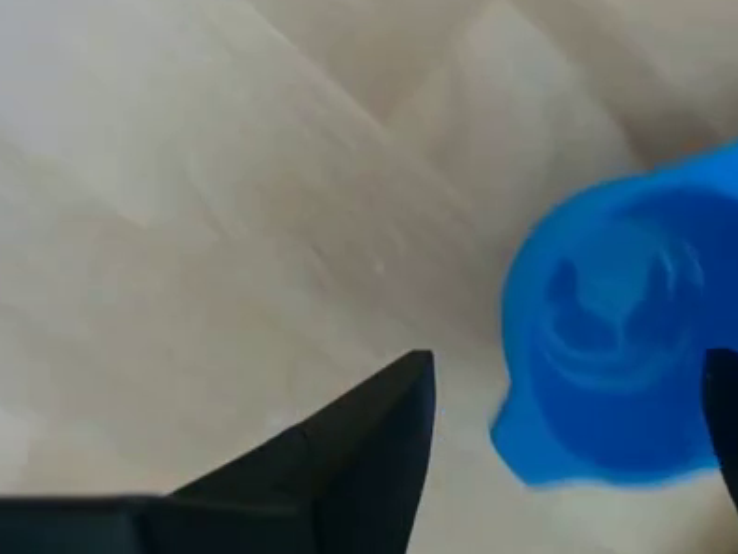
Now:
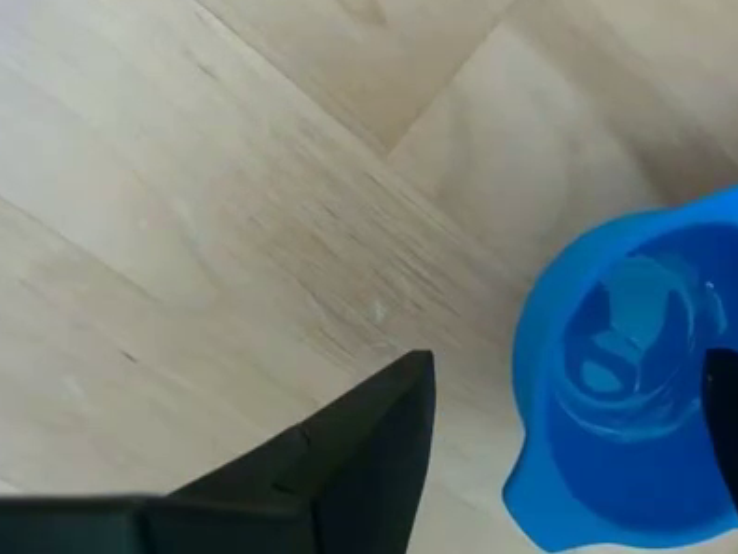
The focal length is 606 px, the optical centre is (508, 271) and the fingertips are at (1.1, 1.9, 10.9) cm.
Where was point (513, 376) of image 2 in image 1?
[502, 332]
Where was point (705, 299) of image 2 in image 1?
[684, 261]
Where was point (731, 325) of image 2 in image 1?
[707, 285]
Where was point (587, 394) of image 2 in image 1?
[571, 347]
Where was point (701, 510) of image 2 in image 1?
[678, 455]
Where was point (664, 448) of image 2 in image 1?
[643, 398]
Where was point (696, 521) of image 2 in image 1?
[672, 465]
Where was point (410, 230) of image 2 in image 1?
[408, 190]
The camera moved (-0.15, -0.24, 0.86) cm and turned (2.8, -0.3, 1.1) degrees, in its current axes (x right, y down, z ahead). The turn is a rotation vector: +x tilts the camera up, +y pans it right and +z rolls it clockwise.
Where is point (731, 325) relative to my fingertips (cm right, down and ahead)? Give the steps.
Same point in image 1: (707, 285)
Lens distortion: small
With the camera's turn undone = (707, 285) rotated by (-2.8, 0.3, -1.1) degrees = (711, 311)
Shift in x = 711 − 731 = -20 px
Pixels from centre = 711 − 508 = 203 px
Depth = (focal length × move right − pixels from centre × move ahead) / shift = (606 × (-0.15) − 203 × 0.86) / (-20) = (-90.9 − 174.58) / (-20) = -265.48 / (-20) = 13.3 cm
Right of the camera = (x − centre x) × depth / focal length = (731 − 508) × 13.3 / 606 = 4.9 cm
Down from the camera = (y − centre y) × depth / focal length = (325 − 271) × 13.3 / 606 = 1.2 cm
Offset = (right, down, depth) − fingertips = (4.9, 1.2, 13.3) − (1.1, 1.9, 10.9) = (3.8, -0.7, 2.4) cm
Between the fingers? no
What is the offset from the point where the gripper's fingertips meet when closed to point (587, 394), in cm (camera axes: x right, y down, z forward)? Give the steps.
Same point in image 1: (571, 347)
Lens distortion: small
With the camera's turn undone = (571, 347) rotated by (-2.8, 0.3, -1.1) degrees = (576, 376)
Shift in y = 376 − 394 = -18 px
Pixels from centre = 376 − 271 = 105 px
Depth = (focal length × move down − pixels from centre × move ahead) / shift = (606 × (-0.24) − 105 × 0.86) / (-18) = (-145.44 − 90.3) / (-18) = -235.74 / (-18) = 13.1 cm
Right of the camera = (x − centre x) × depth / focal length = (587 − 508) × 13.1 / 606 = 1.7 cm
Down from the camera = (y − centre y) × depth / focal length = (394 − 271) × 13.1 / 606 = 2.7 cm
Offset = (right, down, depth) − fingertips = (1.7, 2.7, 13.1) − (1.1, 1.9, 10.9) = (0.6, 0.8, 2.2) cm
Between the fingers? no
